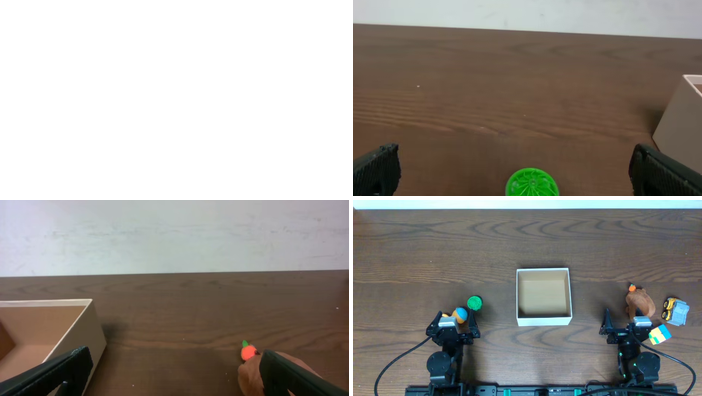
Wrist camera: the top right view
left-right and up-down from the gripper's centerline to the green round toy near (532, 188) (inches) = right: 1 and down: 5
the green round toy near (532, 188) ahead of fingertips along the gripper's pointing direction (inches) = 3
